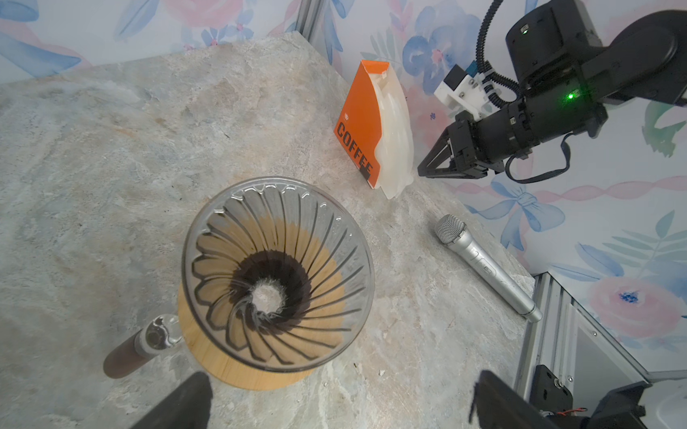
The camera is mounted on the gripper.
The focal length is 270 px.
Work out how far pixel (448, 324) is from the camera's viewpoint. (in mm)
Approx. 405 mm
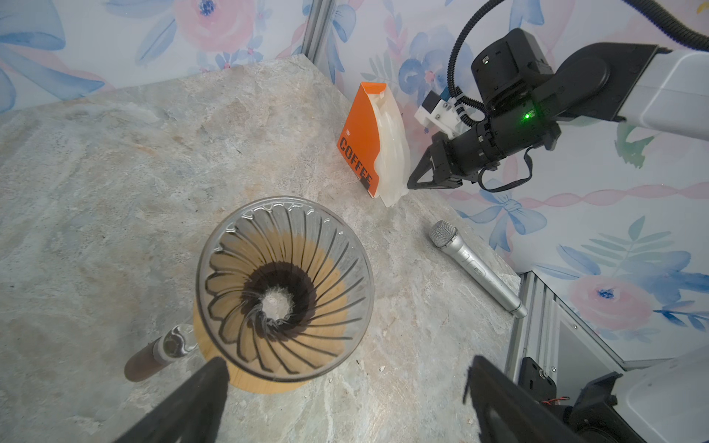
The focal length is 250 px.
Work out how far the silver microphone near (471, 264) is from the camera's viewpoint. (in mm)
Approx. 465 mm
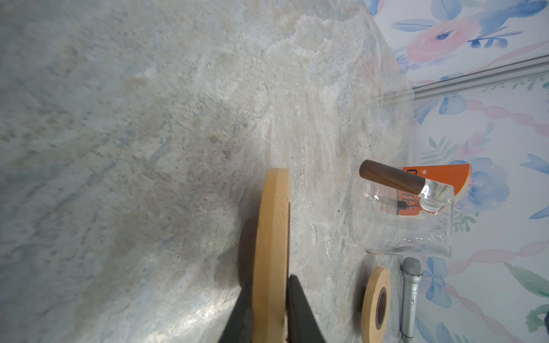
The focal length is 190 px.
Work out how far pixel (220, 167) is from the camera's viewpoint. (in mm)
Approx. 130 mm
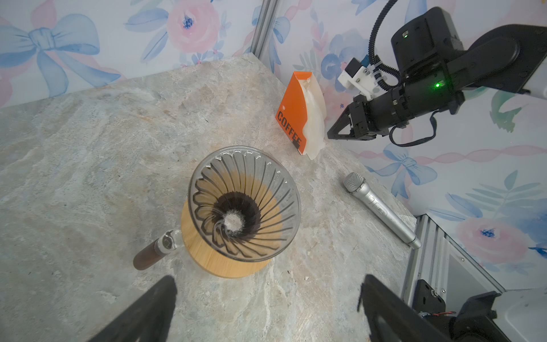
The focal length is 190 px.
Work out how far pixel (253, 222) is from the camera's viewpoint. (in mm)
Approx. 230 mm
